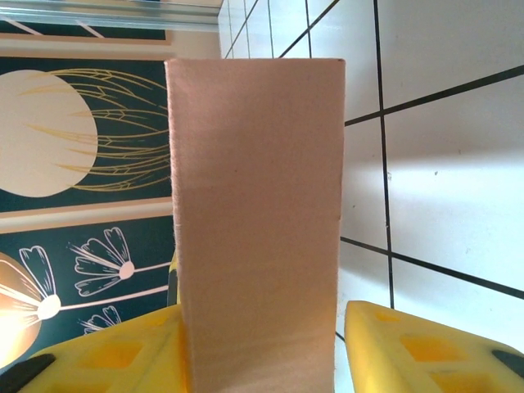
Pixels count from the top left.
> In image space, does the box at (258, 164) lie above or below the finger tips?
Above.
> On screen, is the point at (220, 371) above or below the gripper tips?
Below.
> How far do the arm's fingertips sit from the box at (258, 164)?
~4.7 cm.
